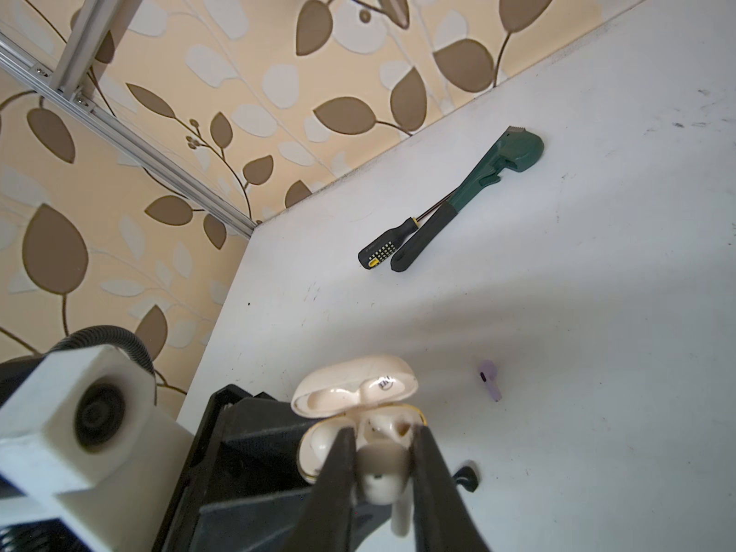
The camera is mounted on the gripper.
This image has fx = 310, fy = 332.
- How far does the camera sit from the spot at 226,44 in centimetres? Just the number.
= 51.1
- How far does the camera sit from the spot at 656,58 in centimetres? Just the number.
= 31.1
- How far does the camera sit from the spot at 163,525 in centimetres? Just the number.
= 13.7
- How far does the camera sit from the spot at 390,261 in centimetres? Just the number.
= 40.3
- How far does the camera sit from the spot at 507,48 in centimetres? Just the number.
= 44.8
- How far does the camera sit from the spot at 38,130 in centimetres? Just the number.
= 59.0
- Find the distance between the spot at 321,303 and the camera. Give it in centimetres. Just the number.
= 48.3
- how far away is the spot at 321,303 from the spot at 38,130
Give it in centimetres. Just the number.
= 60.9
